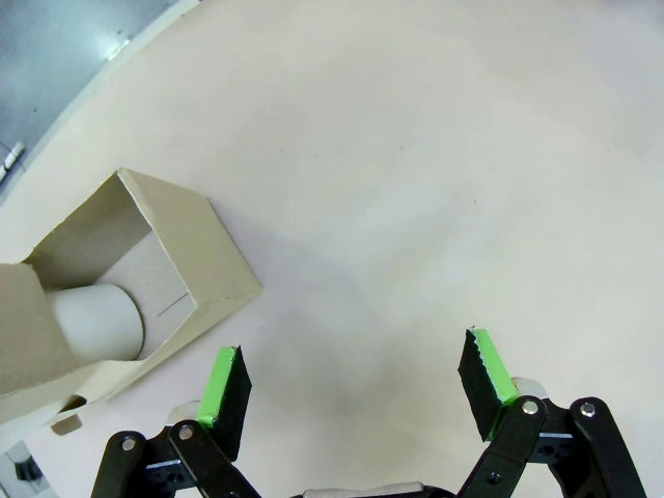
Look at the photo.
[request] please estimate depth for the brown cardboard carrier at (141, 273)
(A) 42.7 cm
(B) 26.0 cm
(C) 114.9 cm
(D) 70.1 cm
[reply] B
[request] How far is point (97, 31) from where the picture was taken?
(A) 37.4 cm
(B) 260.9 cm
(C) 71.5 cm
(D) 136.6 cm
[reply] D
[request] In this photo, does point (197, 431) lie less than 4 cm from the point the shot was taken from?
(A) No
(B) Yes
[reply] A
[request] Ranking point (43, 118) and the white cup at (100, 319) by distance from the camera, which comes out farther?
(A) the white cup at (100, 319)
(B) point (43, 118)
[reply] B
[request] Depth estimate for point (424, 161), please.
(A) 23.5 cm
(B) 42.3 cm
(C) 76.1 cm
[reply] A
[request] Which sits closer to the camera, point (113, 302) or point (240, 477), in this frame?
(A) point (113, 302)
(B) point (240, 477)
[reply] B
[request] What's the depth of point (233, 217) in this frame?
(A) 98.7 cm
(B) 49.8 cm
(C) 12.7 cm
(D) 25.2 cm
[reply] D
